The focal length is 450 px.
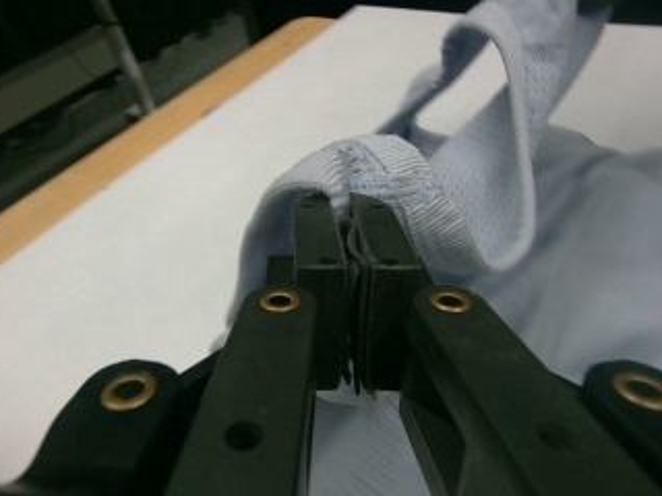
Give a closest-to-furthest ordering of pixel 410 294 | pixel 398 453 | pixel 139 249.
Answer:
1. pixel 410 294
2. pixel 398 453
3. pixel 139 249

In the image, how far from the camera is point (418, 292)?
0.262ft

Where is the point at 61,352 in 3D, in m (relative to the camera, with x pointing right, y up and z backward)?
(-0.158, -0.061, -0.254)

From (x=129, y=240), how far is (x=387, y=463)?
0.764ft

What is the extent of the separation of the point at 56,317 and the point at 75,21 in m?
1.705

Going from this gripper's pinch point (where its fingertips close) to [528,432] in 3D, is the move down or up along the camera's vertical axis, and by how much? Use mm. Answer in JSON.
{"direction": "down", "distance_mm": 19}

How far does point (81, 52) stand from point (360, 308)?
183.3 cm

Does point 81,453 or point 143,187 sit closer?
point 81,453

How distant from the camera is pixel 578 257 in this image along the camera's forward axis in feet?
0.754

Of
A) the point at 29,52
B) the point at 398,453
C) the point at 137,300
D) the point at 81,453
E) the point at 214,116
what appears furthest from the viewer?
the point at 29,52

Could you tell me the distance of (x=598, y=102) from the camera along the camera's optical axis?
1.178ft

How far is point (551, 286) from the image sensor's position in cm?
22.3

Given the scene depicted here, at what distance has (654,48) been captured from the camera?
15.90 inches

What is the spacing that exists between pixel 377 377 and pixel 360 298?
0.053 feet

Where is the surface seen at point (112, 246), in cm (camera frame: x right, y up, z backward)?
(-15.6, 0.1, -31.2)

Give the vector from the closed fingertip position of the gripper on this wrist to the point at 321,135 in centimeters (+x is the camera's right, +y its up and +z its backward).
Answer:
(-1.2, 9.6, -26.4)

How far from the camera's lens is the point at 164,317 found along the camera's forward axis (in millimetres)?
263

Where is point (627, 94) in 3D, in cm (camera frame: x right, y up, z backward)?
(23.2, 12.1, -36.2)

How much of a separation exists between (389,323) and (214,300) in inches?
7.87

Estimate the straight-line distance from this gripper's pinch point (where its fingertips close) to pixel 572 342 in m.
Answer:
0.139

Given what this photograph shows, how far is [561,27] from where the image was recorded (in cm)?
17.4

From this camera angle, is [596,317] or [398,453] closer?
[398,453]

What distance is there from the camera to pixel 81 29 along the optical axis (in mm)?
1553

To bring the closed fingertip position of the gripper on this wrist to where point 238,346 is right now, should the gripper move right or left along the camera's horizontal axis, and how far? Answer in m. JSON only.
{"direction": "left", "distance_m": 0.018}

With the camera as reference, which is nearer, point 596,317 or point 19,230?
point 596,317

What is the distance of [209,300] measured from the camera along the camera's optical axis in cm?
26.7

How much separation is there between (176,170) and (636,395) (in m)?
0.361
